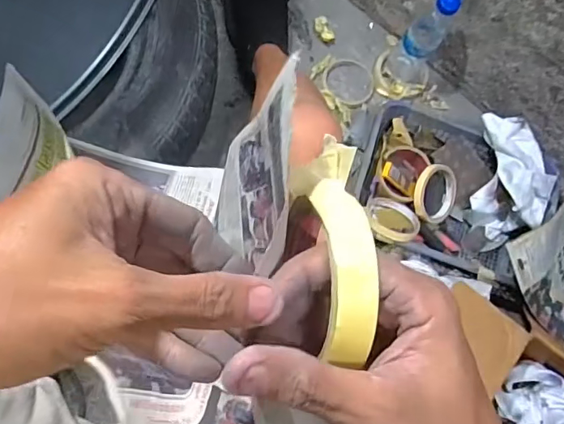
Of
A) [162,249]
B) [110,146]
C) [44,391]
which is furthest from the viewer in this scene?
[110,146]

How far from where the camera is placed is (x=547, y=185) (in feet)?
2.347

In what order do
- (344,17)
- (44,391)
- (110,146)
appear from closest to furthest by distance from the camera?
(44,391), (110,146), (344,17)

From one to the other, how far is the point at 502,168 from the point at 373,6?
34.0 centimetres

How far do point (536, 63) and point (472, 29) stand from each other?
0.344ft

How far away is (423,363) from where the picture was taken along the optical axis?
0.674ft

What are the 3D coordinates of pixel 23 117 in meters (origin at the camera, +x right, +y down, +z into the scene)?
(-0.247, -0.091, 0.464)

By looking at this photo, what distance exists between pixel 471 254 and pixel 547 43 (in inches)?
13.17

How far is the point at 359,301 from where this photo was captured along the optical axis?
203mm

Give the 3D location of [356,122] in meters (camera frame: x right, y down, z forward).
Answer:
(0.122, -0.146, 0.789)

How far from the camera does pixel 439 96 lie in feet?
2.775

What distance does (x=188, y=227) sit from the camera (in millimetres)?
204

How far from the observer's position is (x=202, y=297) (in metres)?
0.176

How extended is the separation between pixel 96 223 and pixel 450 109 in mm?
791

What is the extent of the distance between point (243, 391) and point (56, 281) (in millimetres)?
78

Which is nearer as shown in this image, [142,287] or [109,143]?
[142,287]

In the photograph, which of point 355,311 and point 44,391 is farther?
point 44,391

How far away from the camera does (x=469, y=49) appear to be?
756 millimetres

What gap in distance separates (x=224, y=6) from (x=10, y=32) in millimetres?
312

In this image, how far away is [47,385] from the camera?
406mm

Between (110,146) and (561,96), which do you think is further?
(561,96)

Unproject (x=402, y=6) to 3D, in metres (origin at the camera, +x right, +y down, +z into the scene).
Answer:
(0.191, -0.326, 0.770)

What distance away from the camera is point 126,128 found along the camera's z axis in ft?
1.898
